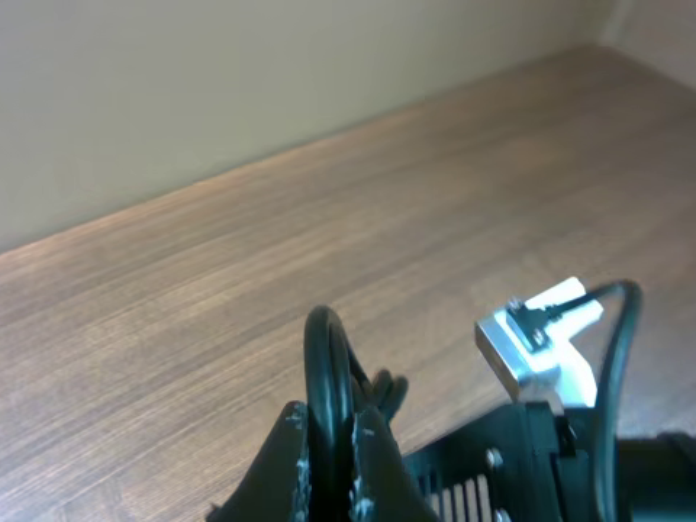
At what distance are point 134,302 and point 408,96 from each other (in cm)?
45.9

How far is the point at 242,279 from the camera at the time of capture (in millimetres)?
467

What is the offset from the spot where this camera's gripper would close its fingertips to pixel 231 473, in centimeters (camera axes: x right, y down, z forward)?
(-8.4, 12.6, 25.5)

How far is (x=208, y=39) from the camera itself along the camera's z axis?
1.502 ft

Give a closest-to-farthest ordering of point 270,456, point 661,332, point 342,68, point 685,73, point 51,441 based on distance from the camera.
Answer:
point 270,456 < point 51,441 < point 661,332 < point 342,68 < point 685,73

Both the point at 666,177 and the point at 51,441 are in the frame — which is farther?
the point at 666,177

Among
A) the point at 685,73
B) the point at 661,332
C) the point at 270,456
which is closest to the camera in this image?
the point at 270,456

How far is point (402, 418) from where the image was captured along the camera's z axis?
15.09 inches

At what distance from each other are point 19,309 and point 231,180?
0.845ft

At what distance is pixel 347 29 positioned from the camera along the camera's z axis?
0.54 meters

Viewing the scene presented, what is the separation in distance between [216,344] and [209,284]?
2.73 inches

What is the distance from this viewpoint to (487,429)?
0.18 m

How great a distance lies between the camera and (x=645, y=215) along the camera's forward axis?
0.55 m

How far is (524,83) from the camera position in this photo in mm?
732

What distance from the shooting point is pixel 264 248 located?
0.49 meters

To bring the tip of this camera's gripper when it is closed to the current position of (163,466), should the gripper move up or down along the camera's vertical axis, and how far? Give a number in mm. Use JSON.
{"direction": "down", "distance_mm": 122}

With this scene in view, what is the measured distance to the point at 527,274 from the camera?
0.49 meters

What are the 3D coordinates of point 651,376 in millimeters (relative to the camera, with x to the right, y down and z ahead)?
(267, 102, 418)

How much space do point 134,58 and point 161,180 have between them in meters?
0.14

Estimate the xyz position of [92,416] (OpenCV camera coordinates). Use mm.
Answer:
(-208, 127, 372)

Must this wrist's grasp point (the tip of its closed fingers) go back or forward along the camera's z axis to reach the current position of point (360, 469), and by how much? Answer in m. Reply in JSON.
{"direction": "back", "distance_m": 0.028}

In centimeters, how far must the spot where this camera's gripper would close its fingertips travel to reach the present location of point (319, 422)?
1.0

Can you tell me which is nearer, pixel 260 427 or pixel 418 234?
pixel 260 427

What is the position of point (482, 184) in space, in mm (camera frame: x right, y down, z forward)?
(162, -92, 574)

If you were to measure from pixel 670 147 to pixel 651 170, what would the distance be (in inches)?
2.71

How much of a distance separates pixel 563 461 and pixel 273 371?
276 millimetres

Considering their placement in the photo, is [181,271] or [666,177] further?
[666,177]
